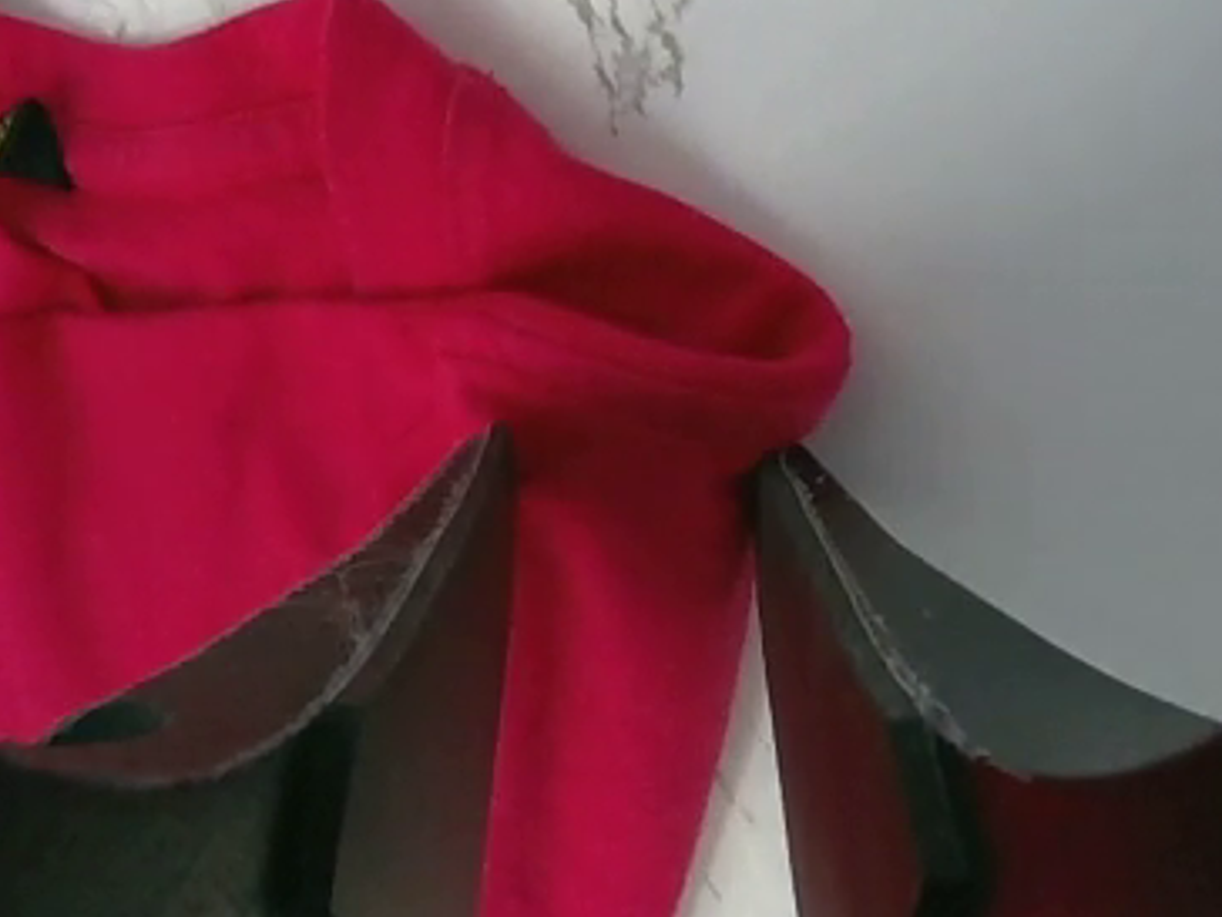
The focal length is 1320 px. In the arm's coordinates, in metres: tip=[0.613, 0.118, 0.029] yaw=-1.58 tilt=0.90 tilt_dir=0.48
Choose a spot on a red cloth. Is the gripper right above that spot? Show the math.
Red cloth: at (31, 434)
Going straight down, the gripper lands at: (660, 460)
Gap right in the picture ≈ -0.116 m
Gap up in the picture ≈ -0.009 m
Picture right, in the arm's axes = (cos(yaw), sin(yaw)) = (cos(-1.58), sin(-1.58)) = (-0.009, -1.000)
Picture up, in the arm's axes = (-sin(yaw), cos(yaw)) = (1.000, -0.009)
Move = gap right × picture right + gap up × picture up = -0.116 × (-0.009, -1.000) + (-0.009) × (1.000, -0.009) = (-0.008, 0.116) m
Target = tip + move = (0.613, 0.118) + (-0.008, 0.116) = (0.605, 0.234) m
Length of the move = √((-0.008)² + 0.116²) = 0.116 m
Lined up (within 0.02 m)? 0.116 ≥ 0.02, so no
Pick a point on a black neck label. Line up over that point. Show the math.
Black neck label: at (25, 149)
Going straight down, the gripper lands at: (660, 460)
Gap right in the picture ≈ -0.114 m
Gap up in the picture ≈ 0.037 m
Picture right, in the arm's axes = (cos(yaw), sin(yaw)) = (cos(-1.58), sin(-1.58)) = (-0.009, -1.000)
Picture up, in the arm's axes = (-sin(yaw), cos(yaw)) = (1.000, -0.009)
Move = gap right × picture right + gap up × picture up = -0.114 × (-0.009, -1.000) + 0.037 × (1.000, -0.009) = (0.038, 0.114) m
Target = tip + move = (0.613, 0.118) + (0.038, 0.114) = (0.651, 0.232) m
Length of the move = √(0.038² + 0.114²) = 0.120 m
Lined up before the move (within 0.02 m)? 0.120 ≥ 0.02, so no
